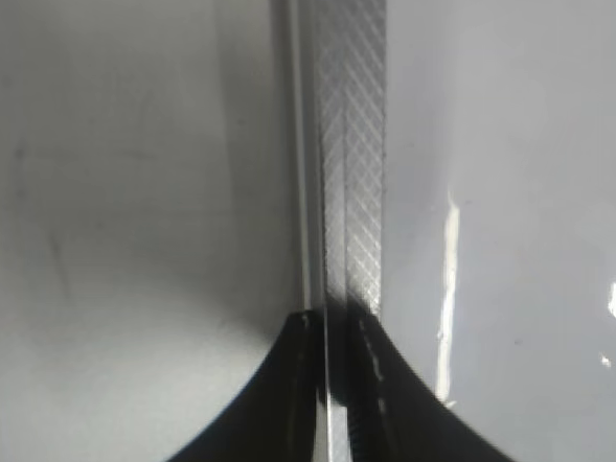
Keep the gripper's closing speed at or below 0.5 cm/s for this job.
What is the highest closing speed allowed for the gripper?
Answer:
0.5 cm/s
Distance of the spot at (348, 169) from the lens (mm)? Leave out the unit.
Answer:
112
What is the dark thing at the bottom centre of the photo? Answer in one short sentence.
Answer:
It looks like the dark tips of the robot's gripper.
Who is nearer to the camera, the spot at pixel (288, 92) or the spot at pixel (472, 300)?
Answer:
spot at pixel (288, 92)
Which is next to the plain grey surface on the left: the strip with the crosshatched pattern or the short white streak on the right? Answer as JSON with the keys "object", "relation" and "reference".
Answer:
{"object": "crosshatched strip", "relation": "next to", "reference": "plain grey surface on the left"}
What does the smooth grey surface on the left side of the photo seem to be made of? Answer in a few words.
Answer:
Possibly metal or smooth plastic
